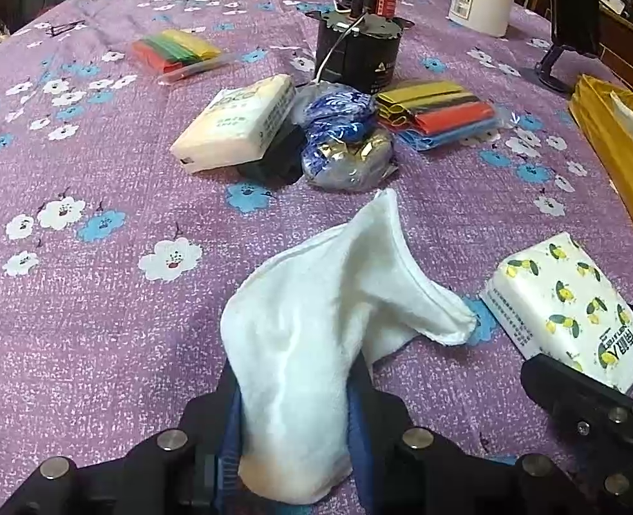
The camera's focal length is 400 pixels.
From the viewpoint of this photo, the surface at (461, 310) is 5.2 inches away.
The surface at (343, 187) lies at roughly 7.4 inches from the camera.
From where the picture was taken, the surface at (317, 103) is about 8.1 inches away.
